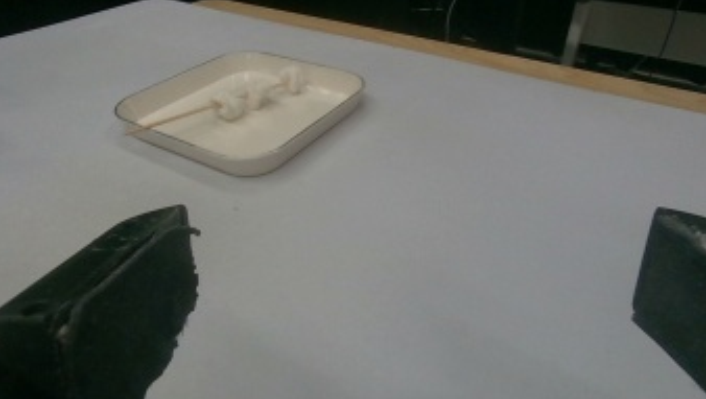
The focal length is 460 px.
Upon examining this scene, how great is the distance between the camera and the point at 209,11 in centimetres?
59.8

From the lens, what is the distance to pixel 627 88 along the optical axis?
1.355 feet

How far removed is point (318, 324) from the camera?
202 mm

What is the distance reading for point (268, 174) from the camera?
0.967 feet

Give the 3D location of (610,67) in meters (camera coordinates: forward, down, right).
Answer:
(1.599, -0.475, 0.931)

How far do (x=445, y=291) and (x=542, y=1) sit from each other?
1.695 m

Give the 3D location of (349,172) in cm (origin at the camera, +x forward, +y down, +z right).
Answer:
(29.5, -1.8, -0.2)

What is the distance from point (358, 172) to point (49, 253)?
0.583 ft

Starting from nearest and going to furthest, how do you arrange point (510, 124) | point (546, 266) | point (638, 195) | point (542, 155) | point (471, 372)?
1. point (471, 372)
2. point (546, 266)
3. point (638, 195)
4. point (542, 155)
5. point (510, 124)

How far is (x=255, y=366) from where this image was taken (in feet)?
0.611

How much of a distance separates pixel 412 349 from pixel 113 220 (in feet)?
0.604

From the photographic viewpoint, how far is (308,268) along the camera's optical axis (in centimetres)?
22.8

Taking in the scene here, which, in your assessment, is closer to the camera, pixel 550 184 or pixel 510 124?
pixel 550 184

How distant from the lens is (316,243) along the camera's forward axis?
243mm

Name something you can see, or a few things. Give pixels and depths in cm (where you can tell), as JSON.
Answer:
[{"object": "marshmallow skewer", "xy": [249, 95], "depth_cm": 38.3}, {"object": "tray", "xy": [310, 120]}]

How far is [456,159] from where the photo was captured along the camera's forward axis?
30.3cm

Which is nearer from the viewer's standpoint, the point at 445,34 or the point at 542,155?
the point at 542,155

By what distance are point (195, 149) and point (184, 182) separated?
0.073ft
